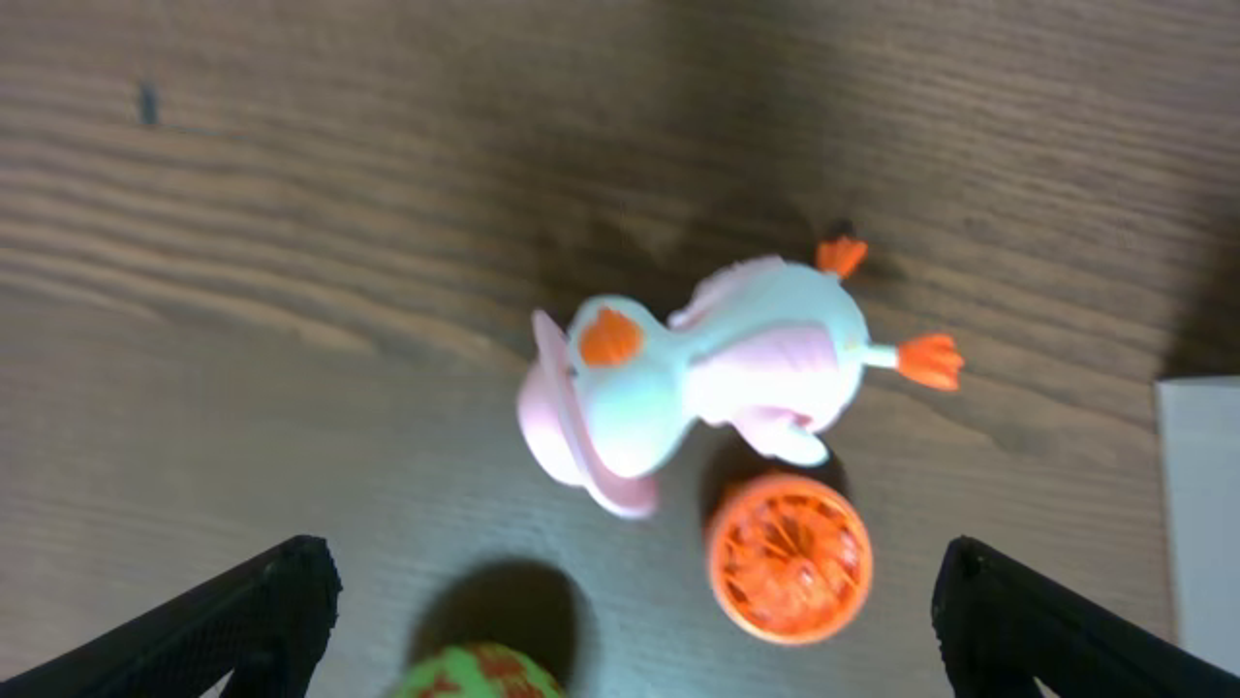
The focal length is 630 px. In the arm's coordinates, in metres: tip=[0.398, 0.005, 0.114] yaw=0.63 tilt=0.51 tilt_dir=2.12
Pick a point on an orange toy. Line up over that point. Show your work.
Orange toy: pixel (789, 555)
Where the gripper would land: (608, 483)
Error right in the picture ≈ 0.058 m
Error up in the picture ≈ -0.026 m
Picture right, in the arm's axes = (cos(yaw), sin(yaw)) = (cos(0.63), sin(0.63)) = (0.808, 0.589)
Picture up, in the arm's axes = (-sin(yaw), cos(yaw)) = (-0.589, 0.808)
Move = error right × picture right + error up × picture up = 0.058 × (0.808, 0.589) + (-0.026) × (-0.589, 0.808) = (0.062, 0.013) m
Target = tip + move = (0.398, 0.005) + (0.062, 0.013) = (0.460, 0.018) m
Distance to move = √(0.062² + 0.013²) = 0.063 m
Lined up to begin with (within 0.02 m)? 0.063 ≥ 0.02, so no
